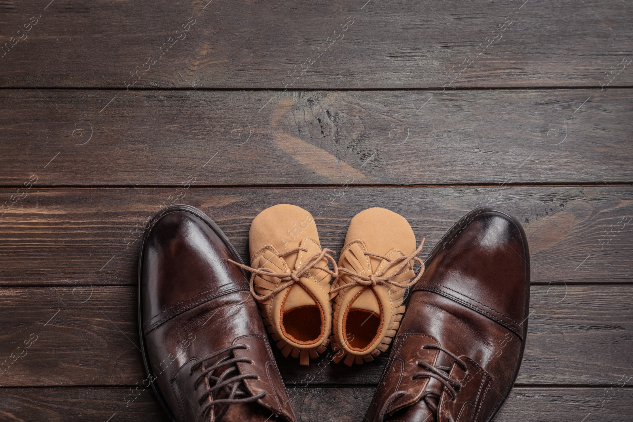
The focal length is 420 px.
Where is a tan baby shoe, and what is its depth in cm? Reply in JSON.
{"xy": [292, 279], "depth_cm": 30.1}
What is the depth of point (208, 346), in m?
0.303
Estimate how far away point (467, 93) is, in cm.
33.6
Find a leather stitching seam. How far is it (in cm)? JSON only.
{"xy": [475, 309], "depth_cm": 31.5}
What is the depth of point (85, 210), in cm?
32.5
